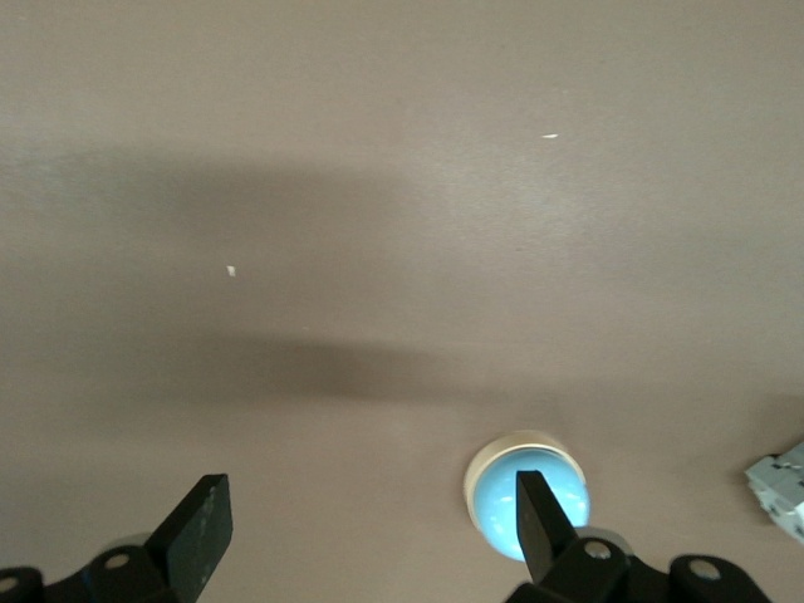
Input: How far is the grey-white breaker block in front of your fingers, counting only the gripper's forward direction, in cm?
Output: Approximately 8.8 centimetres
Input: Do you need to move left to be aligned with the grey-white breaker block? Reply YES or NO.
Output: NO
